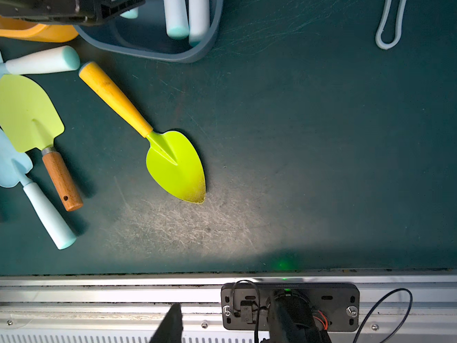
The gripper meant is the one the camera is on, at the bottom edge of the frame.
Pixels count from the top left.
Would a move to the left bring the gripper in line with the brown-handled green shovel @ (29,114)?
yes
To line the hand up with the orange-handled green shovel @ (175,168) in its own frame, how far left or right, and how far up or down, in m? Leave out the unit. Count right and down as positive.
(-0.070, 0.035)
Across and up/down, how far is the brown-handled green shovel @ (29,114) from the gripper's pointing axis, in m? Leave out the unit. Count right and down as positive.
(-0.276, -0.028)
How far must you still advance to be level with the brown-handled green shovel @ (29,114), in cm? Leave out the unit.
27.1
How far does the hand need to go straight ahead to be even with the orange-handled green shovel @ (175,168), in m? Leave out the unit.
0.240
